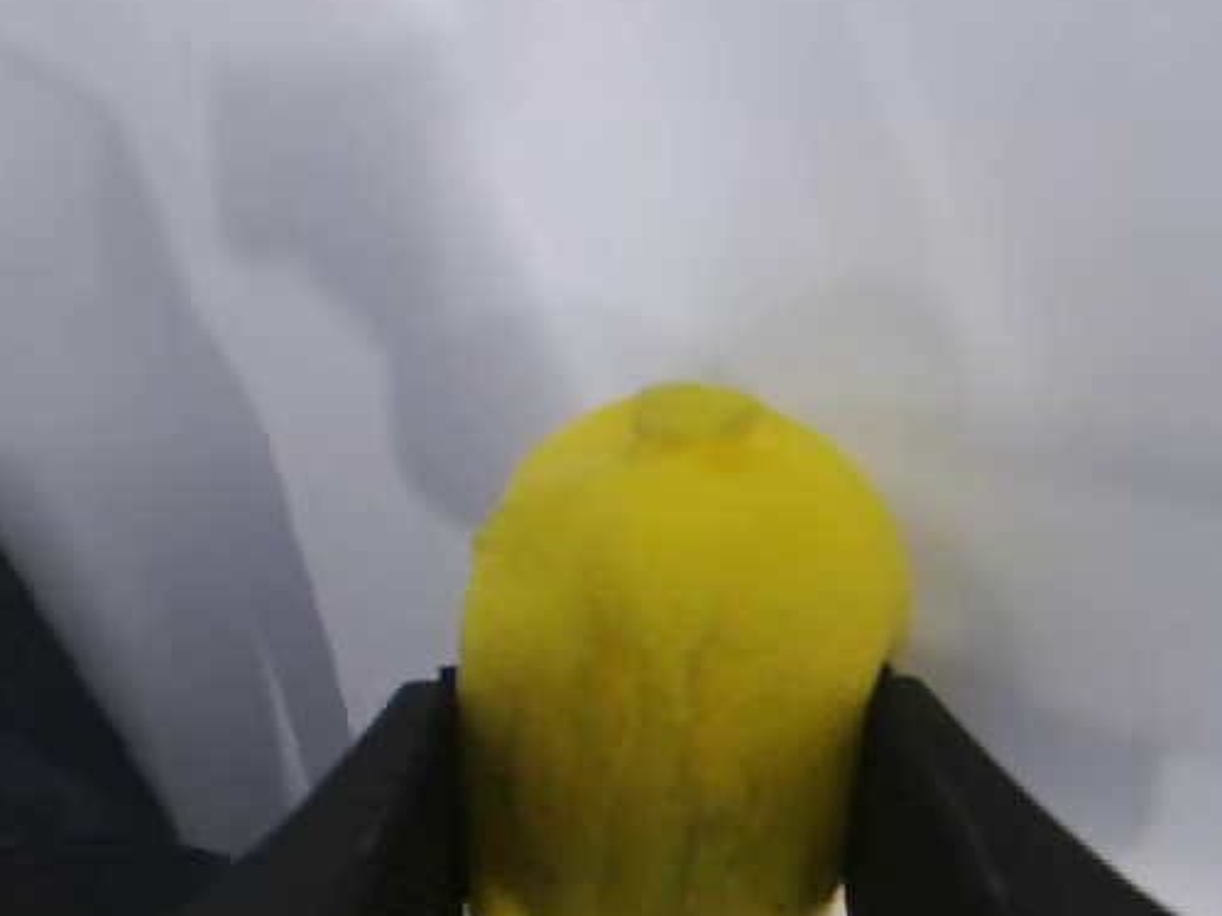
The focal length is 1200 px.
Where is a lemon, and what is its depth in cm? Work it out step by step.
Location: (686, 601)
Endpoints: (461, 671), (853, 772)
Apparent span = sqrt((853 - 461)**2 + (772 - 671)**2) = 405 px
Physical span ~ 3.6 cm
Distance = focal length * physical span / apparent span = 1200 * 3.6 / 405 = 10.7 cm
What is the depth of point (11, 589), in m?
0.233
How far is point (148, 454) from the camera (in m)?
0.211
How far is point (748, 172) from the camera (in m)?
0.131
